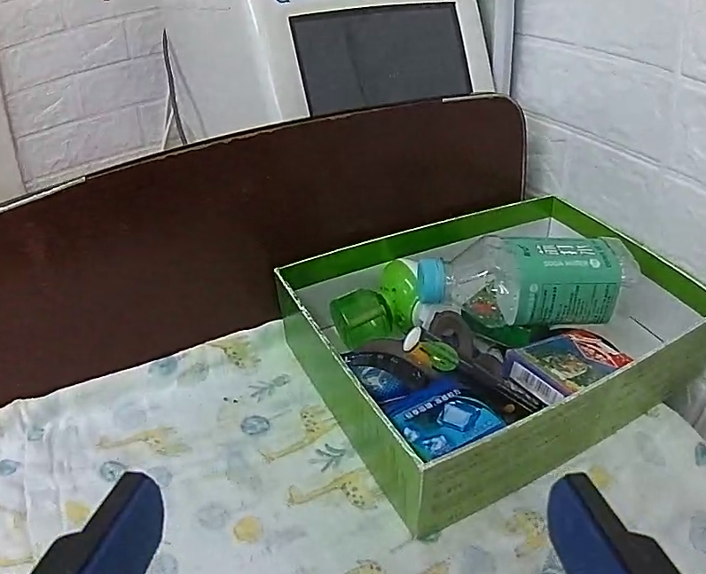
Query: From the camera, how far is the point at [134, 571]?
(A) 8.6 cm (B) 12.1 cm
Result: A
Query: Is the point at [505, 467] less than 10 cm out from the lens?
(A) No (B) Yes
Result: A
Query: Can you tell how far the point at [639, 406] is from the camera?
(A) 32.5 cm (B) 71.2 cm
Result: A
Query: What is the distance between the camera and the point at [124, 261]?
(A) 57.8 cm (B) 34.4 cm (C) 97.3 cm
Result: B
